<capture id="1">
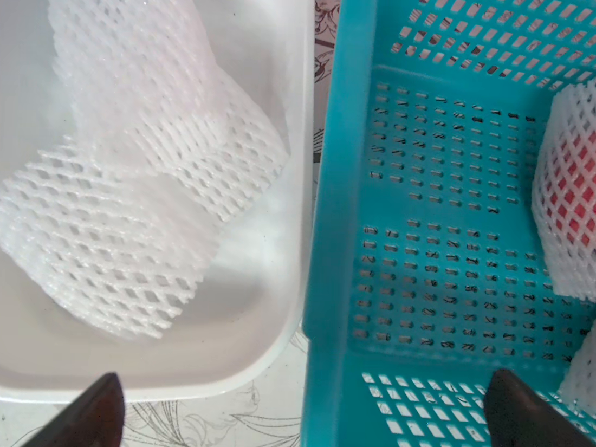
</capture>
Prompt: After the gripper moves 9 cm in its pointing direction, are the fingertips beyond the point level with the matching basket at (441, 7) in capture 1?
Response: no

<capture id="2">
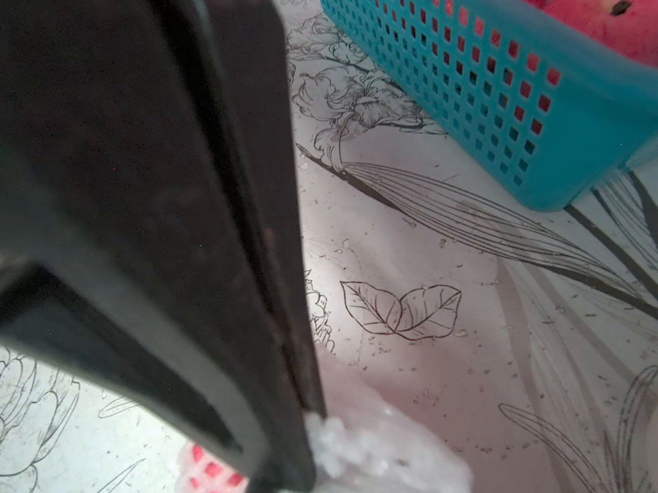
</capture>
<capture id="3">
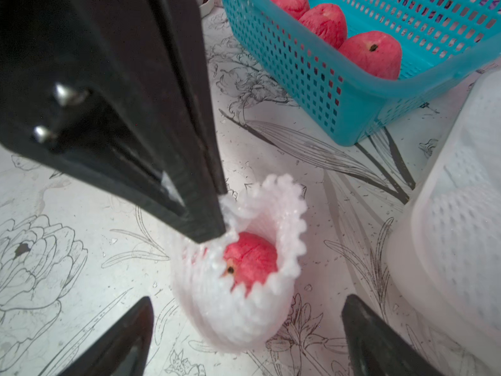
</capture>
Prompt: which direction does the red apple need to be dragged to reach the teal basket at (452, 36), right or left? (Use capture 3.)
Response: right

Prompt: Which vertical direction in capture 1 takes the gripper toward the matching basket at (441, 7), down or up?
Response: up

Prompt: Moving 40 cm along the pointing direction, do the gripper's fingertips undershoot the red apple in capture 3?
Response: no

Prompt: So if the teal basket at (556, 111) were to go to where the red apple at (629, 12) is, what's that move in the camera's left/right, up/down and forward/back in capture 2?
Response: right: 5.1 cm, up: 5.3 cm, forward: 2.0 cm

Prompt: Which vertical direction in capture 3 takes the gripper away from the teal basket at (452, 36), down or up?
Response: down

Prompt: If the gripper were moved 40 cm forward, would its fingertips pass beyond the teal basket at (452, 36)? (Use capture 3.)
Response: yes

